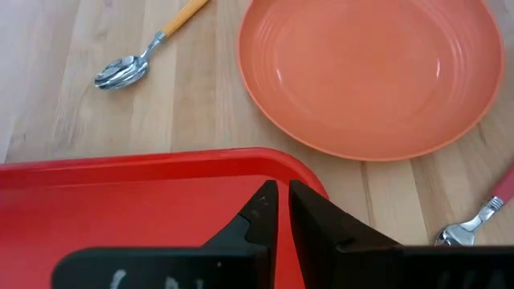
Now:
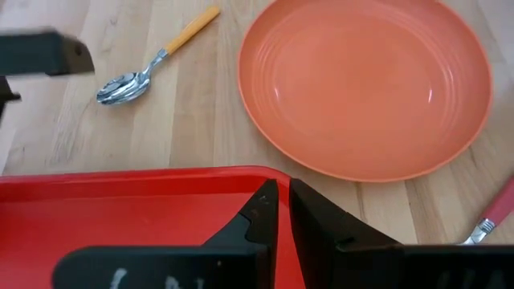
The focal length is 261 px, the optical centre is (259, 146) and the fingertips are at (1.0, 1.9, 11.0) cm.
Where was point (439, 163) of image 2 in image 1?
[446, 141]
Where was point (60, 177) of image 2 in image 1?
[60, 163]
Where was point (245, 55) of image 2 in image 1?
[245, 35]
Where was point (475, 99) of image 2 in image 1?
[484, 72]
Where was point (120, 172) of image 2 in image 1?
[121, 157]
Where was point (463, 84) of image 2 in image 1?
[472, 56]
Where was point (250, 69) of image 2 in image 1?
[251, 49]
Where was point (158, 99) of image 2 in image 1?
[157, 82]
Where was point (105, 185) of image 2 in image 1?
[106, 170]
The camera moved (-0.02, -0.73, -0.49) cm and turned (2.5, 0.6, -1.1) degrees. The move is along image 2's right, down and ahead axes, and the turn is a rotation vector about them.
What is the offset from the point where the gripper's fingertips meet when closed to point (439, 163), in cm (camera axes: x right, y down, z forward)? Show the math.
In image 1: (446, 141)
Lens distortion: small
Without the rotation = (446, 141) rotated by (-2.5, -0.6, 1.1) degrees = (442, 156)
Parallax in y = 156 − 163 = -7 px, too small to triangulate
Estimated depth ≈ 22.9 cm
Right of the camera ≈ 16.0 cm
Down from the camera ≈ 1.5 cm
From the fingertips = (right, down, depth) − fingertips = (16.0, 1.5, 22.9) − (1.0, 1.9, 11.0) = (15.0, -0.4, 11.9) cm
Between the fingers? no
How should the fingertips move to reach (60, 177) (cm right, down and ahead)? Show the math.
In image 1: (60, 163)
Lens distortion: small
Without the rotation = (60, 163) rotated by (-2.5, -0.6, 1.1) degrees = (55, 171)
Parallax in y = 171 − 177 = -6 px, too small to triangulate
Estimated depth ≈ 26.2 cm
Right of the camera ≈ -20.2 cm
Down from the camera ≈ 3.1 cm
From the fingertips = (right, down, depth) − fingertips = (-20.2, 3.1, 26.2) − (1.0, 1.9, 11.0) = (-21.2, 1.2, 15.2) cm
Between the fingers? no
